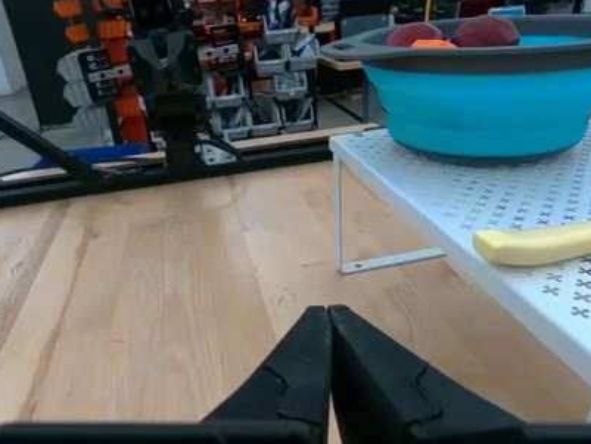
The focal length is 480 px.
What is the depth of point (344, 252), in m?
0.517
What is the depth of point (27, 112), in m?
4.645
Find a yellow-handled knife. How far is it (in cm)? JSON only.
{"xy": [559, 242], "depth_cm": 21.1}
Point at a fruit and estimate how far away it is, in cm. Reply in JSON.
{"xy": [490, 31], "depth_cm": 34.1}
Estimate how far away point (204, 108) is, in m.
0.717
